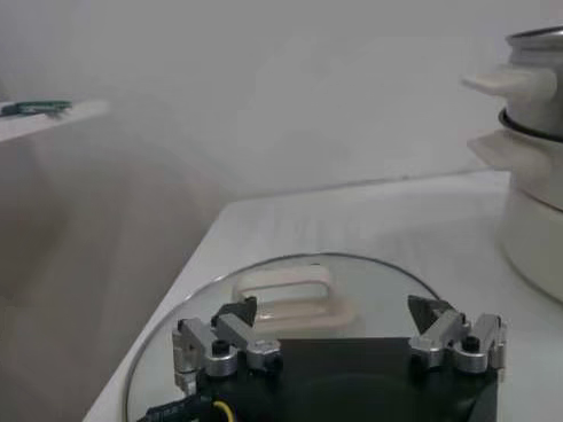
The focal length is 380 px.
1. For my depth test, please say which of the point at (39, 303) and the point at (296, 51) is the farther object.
Of the point at (39, 303) and the point at (296, 51), the one sitting further away is the point at (39, 303).
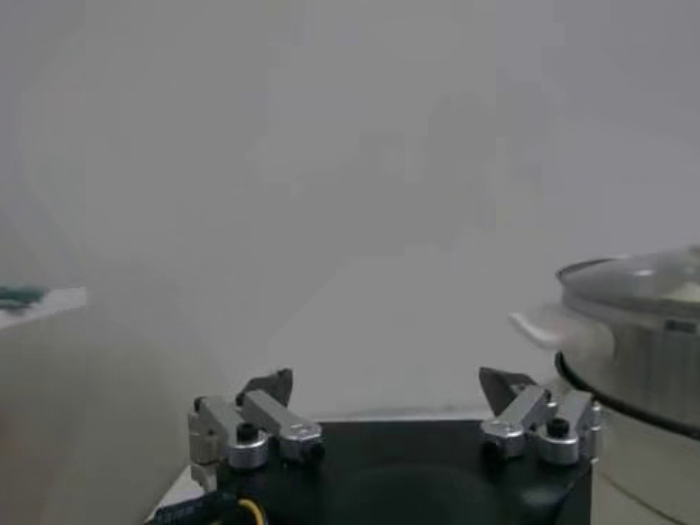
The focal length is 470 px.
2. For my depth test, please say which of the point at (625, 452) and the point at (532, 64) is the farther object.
Of the point at (625, 452) and the point at (532, 64), the one sitting further away is the point at (532, 64).
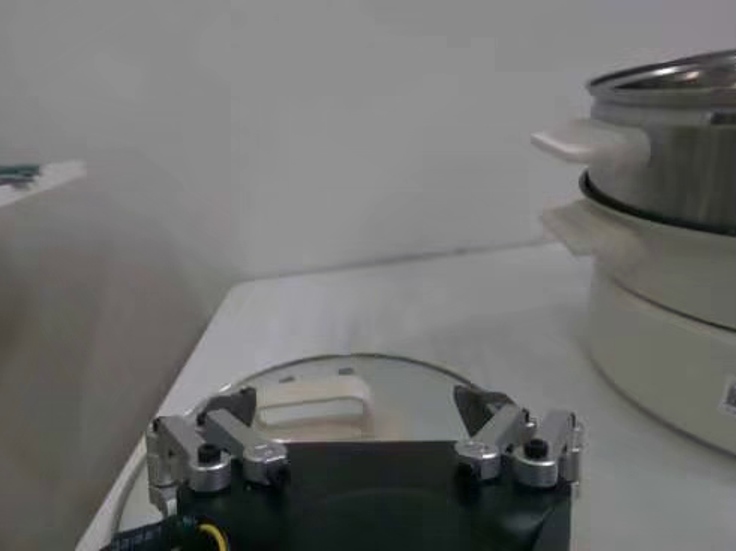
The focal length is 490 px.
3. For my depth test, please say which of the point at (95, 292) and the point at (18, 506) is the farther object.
Of the point at (95, 292) and the point at (18, 506), the one sitting further away is the point at (18, 506).
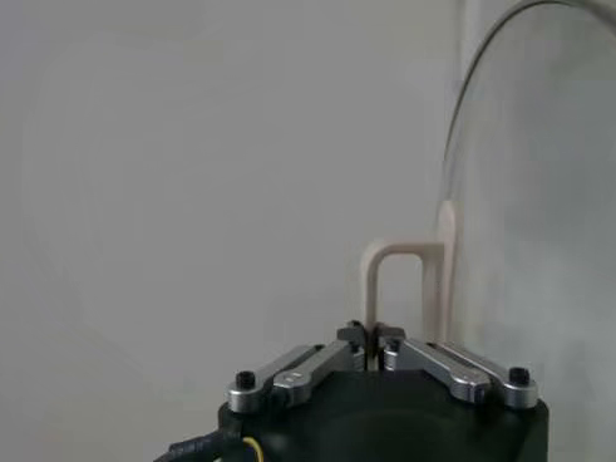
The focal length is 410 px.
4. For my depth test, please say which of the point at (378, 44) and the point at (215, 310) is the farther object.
Of the point at (378, 44) and the point at (215, 310), the one sitting further away is the point at (215, 310).
